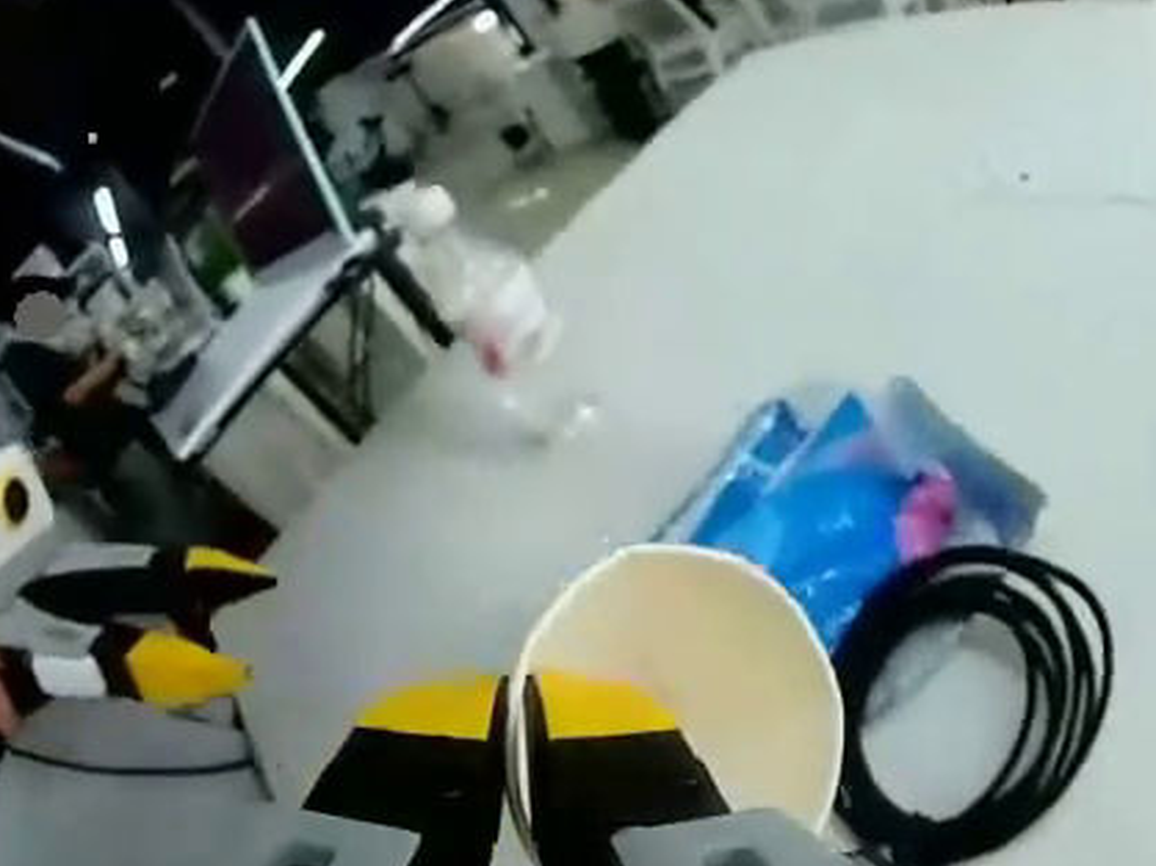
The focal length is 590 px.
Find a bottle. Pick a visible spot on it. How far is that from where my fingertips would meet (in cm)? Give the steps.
Where the fingertips would meet: pixel (552, 630), depth ≈ 12.8 cm
Bottle: pixel (479, 280), depth ≈ 32.0 cm
Forward = object depth − fingertip depth = 32.0 − 12.8 = 19.2 cm
Right of the fingertips ≈ -2.5 cm
Down from the fingertips ≈ -11.7 cm
Total distance = √(forward² + right² + down²) = √(19.2² + (-2.5)² + (-11.7)²) = 22.6 cm
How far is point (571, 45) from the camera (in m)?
2.807
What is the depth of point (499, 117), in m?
4.161
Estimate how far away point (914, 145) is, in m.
0.383
